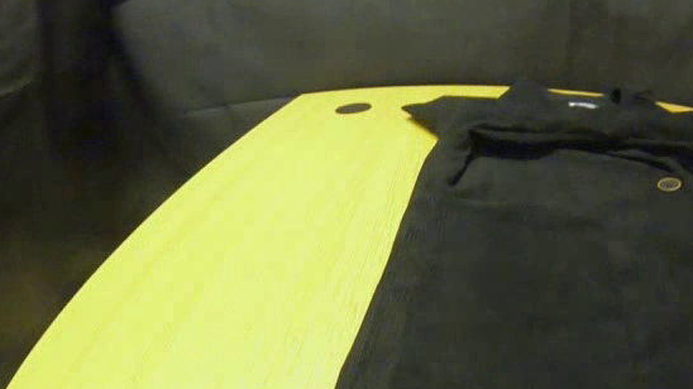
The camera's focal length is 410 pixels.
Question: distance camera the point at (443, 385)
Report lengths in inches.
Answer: Roughly 5.9 in from the viewpoint.

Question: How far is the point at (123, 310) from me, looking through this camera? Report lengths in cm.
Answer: I'd say 24.2 cm.

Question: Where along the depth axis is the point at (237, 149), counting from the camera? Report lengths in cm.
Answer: Depth: 48.7 cm.

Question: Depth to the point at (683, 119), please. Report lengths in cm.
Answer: Roughly 29.9 cm.

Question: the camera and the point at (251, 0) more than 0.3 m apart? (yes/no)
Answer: yes

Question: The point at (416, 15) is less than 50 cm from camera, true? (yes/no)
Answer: no

